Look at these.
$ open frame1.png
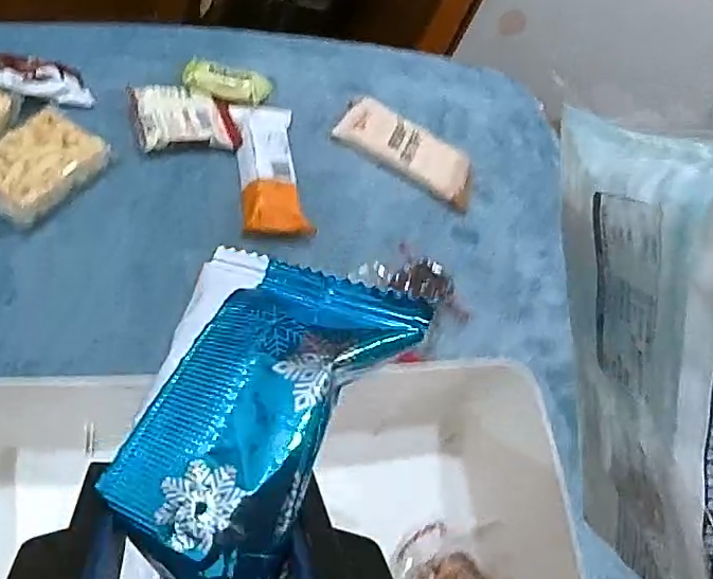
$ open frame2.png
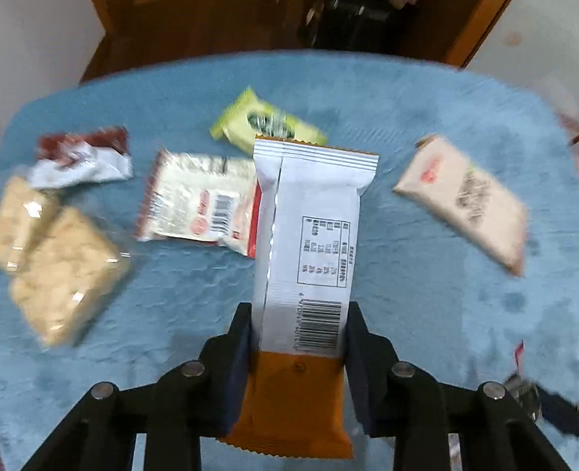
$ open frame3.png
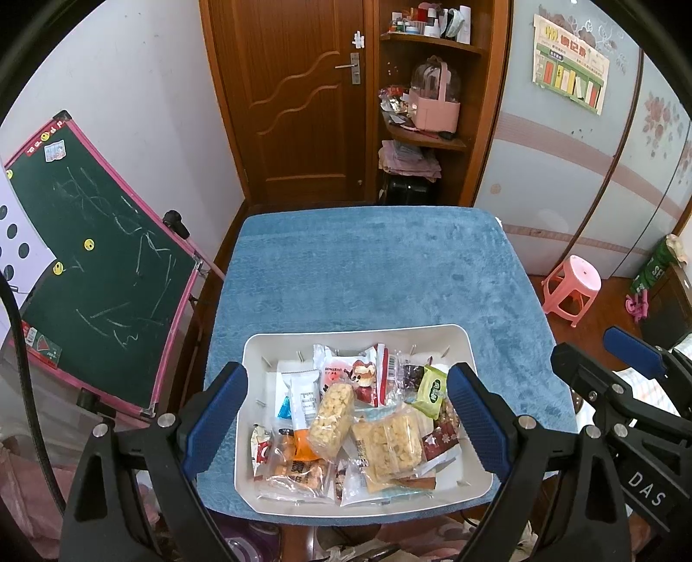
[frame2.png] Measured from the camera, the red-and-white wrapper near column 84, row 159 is 19 cm away.
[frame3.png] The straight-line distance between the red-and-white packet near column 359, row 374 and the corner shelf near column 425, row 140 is 91 cm.
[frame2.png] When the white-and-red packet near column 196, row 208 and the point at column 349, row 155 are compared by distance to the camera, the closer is the point at column 349, row 155.
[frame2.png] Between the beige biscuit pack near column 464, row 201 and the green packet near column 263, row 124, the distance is 16 cm.
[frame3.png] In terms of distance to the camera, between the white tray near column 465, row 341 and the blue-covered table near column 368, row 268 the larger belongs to the blue-covered table.
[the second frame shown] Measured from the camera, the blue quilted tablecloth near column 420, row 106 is 24 cm away.
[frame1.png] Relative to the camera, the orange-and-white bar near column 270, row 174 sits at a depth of 47 cm.
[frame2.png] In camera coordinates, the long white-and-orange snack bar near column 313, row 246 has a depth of 11 cm.
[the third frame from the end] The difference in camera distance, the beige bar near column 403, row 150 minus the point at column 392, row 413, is 16 cm.
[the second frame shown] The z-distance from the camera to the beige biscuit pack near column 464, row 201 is 20 cm.
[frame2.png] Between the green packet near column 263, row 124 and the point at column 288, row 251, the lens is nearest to the point at column 288, row 251.
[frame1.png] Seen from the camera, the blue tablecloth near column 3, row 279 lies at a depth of 37 cm.
